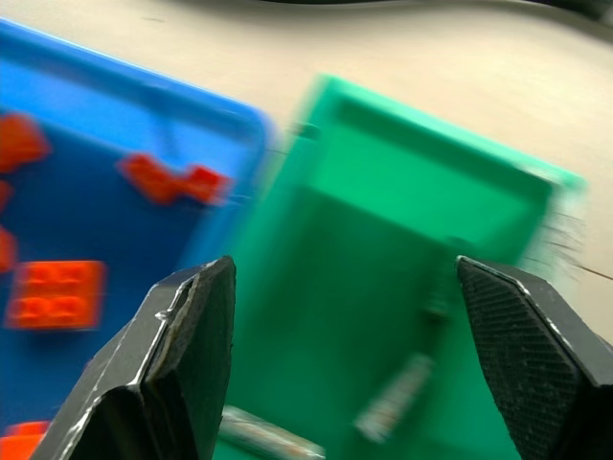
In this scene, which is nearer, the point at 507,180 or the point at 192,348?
the point at 192,348

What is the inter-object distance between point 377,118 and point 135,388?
0.139 meters

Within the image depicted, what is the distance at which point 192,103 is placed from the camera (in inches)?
7.02

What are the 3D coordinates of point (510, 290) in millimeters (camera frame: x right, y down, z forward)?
(41, 12, 73)

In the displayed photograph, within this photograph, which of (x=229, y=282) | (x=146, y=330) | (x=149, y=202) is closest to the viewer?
(x=146, y=330)

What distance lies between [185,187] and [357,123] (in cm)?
10.1

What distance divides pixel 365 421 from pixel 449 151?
128 millimetres

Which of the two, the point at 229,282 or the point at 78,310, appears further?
the point at 78,310

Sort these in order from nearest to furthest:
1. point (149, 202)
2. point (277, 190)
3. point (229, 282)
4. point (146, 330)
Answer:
point (146, 330)
point (229, 282)
point (277, 190)
point (149, 202)

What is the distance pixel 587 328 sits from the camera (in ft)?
0.205

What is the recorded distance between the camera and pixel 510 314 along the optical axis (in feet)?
0.240

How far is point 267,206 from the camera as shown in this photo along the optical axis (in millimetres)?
147

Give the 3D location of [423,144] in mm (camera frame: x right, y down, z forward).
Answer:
(53, -37, 163)

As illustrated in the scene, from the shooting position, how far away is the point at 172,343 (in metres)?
0.061

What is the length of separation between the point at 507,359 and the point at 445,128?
109 millimetres

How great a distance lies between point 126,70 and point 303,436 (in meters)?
0.189

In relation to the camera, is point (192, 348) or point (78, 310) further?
point (78, 310)

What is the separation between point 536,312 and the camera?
2.63 inches

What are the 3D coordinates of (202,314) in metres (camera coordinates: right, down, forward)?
(-0.018, 0.016, 0.070)

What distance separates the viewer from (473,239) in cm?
20.8

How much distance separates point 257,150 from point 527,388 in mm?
135

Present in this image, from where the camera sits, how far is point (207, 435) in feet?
0.230

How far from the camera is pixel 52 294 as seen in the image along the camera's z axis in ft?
0.564
